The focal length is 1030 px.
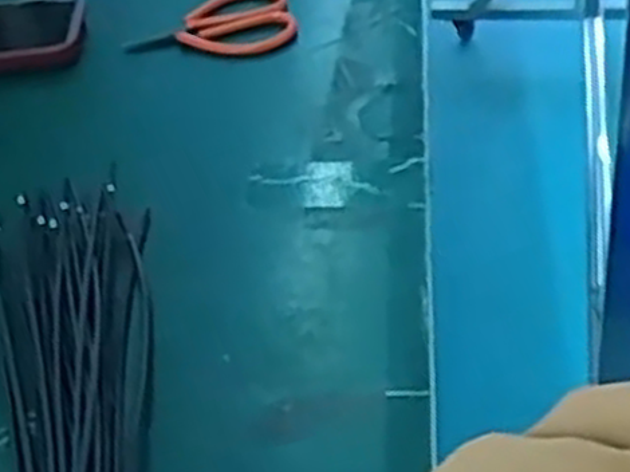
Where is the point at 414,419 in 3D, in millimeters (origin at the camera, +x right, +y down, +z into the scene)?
(42, 78, 447)

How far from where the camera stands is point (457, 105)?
2.011 metres

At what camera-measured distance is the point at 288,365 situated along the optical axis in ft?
1.545

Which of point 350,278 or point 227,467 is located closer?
point 227,467

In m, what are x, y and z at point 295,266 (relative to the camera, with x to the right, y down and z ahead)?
(-0.010, 0.015, 0.521)

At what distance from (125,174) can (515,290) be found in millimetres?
1421

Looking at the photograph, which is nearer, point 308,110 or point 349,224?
point 349,224

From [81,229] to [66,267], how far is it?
3.1 cm

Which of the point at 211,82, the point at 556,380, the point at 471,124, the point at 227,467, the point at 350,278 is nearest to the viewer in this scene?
the point at 227,467

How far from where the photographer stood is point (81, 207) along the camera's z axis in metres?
0.544

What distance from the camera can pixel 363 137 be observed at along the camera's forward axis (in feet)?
1.968

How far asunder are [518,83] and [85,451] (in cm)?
167.6

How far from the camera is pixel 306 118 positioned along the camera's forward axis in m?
0.616

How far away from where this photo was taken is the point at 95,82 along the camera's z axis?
2.201 feet

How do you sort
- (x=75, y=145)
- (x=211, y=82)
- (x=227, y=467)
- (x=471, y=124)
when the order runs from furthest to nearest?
(x=471, y=124) > (x=211, y=82) > (x=75, y=145) > (x=227, y=467)

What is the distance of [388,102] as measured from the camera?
62.3 centimetres

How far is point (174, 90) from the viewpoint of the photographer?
2.146 ft

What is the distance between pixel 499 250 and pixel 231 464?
152.7cm

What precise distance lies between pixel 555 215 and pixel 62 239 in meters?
1.518

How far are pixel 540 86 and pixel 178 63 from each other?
1.392 metres

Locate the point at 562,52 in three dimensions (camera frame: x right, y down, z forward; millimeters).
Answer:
(466, -346, 1967)

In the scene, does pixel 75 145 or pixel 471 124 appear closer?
pixel 75 145

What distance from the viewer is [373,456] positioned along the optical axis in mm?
443
